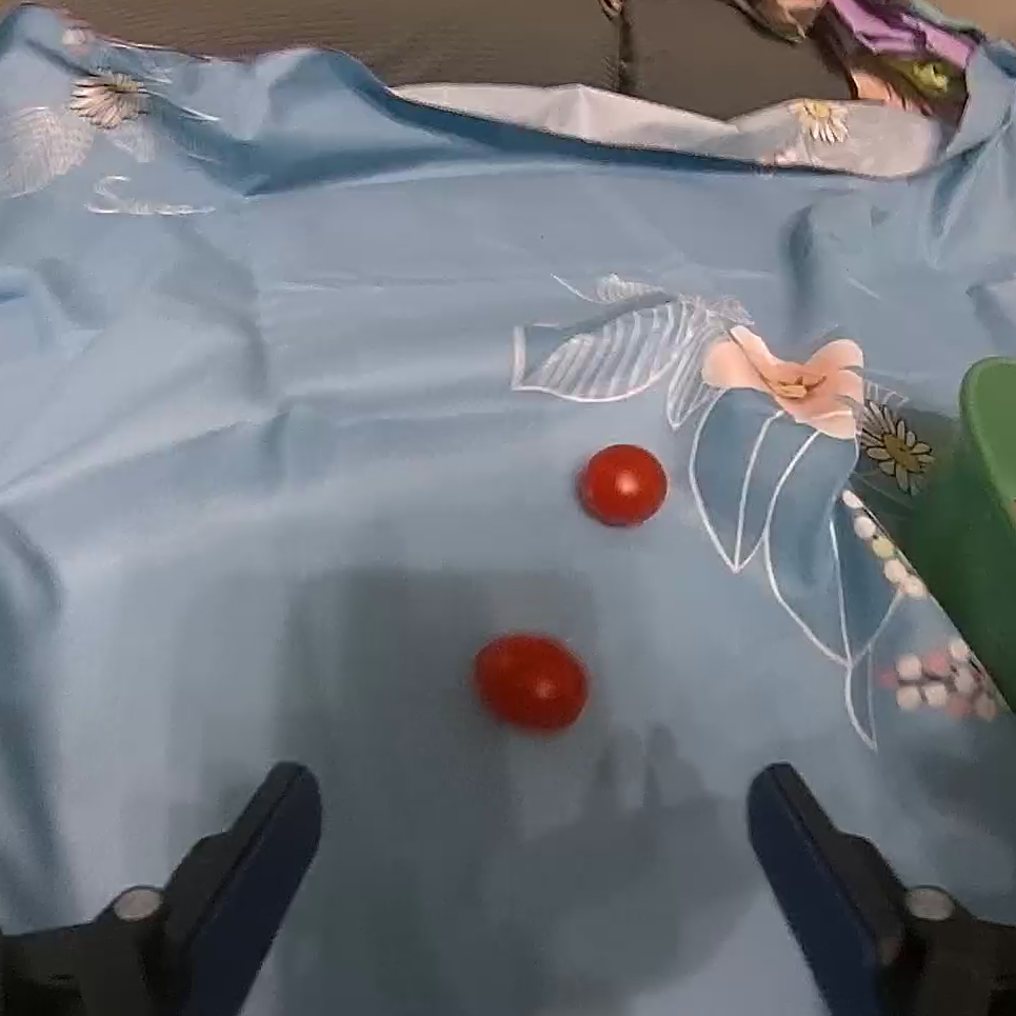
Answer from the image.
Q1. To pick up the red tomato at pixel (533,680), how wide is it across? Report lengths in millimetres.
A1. About 30 millimetres

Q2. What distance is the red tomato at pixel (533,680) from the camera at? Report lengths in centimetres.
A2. About 16.2 centimetres

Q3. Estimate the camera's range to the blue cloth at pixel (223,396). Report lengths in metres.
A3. About 0.182 metres

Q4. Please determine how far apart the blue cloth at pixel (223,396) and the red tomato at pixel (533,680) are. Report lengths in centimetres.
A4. About 13.4 centimetres

